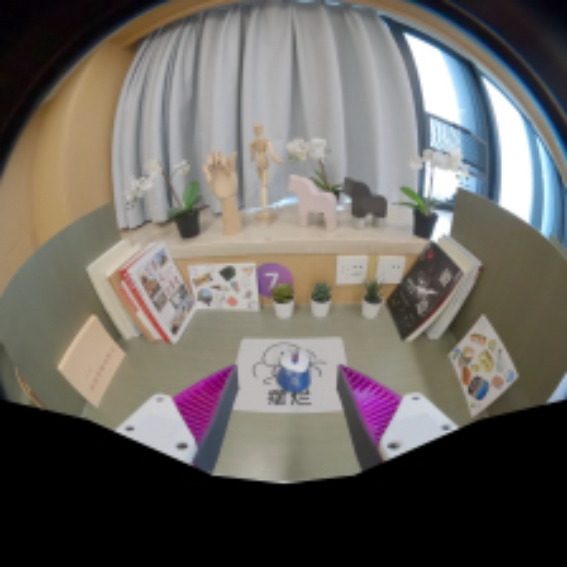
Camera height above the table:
0.43 meters
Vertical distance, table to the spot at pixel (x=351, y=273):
0.12 meters
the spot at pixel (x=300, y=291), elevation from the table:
0.05 meters
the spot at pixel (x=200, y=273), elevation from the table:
0.12 meters
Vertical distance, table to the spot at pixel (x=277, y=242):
0.21 meters
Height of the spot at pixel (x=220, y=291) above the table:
0.06 meters
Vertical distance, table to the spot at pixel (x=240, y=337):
0.00 meters
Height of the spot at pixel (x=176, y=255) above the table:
0.18 meters
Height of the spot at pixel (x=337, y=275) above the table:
0.11 meters
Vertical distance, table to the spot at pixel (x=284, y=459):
0.00 meters
